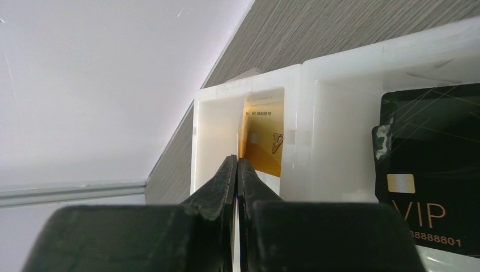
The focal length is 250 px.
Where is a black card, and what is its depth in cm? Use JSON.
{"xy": [425, 137], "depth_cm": 10.3}
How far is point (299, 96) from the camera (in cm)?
11.3
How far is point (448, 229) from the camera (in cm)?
9.5
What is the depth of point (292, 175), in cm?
11.4
